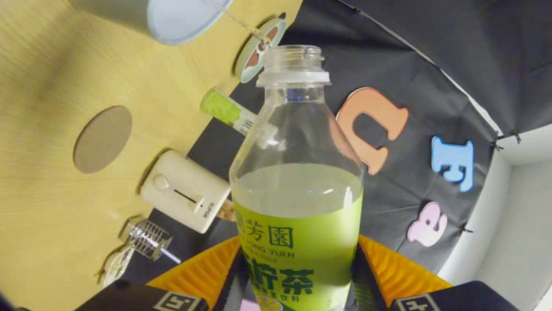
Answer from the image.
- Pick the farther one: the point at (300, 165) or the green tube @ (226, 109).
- The green tube @ (226, 109).
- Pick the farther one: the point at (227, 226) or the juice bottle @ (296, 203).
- The point at (227, 226).
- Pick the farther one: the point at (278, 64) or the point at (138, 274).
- The point at (138, 274).
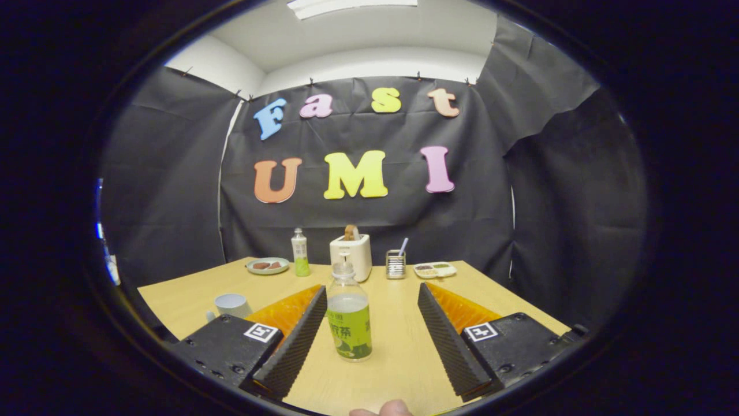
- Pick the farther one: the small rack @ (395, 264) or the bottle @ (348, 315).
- The small rack.
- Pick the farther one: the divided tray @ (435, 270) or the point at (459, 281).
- The divided tray @ (435, 270).
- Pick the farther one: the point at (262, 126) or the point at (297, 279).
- The point at (262, 126).
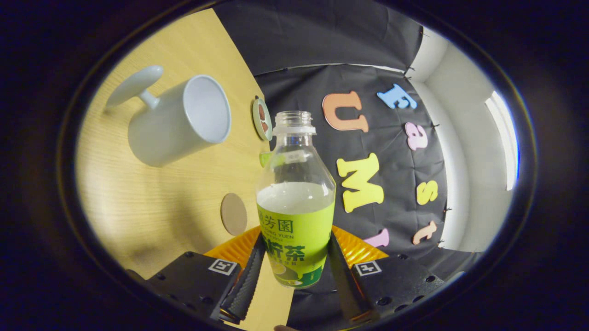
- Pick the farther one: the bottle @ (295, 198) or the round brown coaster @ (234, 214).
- The round brown coaster.
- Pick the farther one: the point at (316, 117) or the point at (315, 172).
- The point at (316, 117).
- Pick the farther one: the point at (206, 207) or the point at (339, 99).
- The point at (339, 99).
